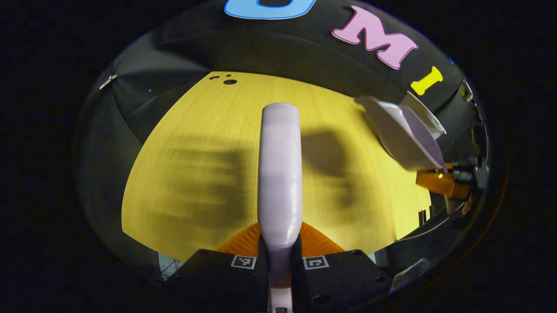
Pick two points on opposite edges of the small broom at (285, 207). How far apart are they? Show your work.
True span ≈ 3.6 cm
Edges: (257, 207), (302, 207)
Span in the image = 302 - 257 = 45 px
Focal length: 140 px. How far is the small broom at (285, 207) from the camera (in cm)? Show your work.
Distance = focal length · true span / span in the image = 140 · 3.6 / 45 = 11.2 cm
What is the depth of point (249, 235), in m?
0.10
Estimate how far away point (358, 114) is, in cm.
46.5
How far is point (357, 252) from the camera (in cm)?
6.2
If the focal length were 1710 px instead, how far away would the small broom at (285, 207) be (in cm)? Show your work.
Distance = focal length · true span / span in the image = 1710 · 3.6 / 45 = 136.8 cm
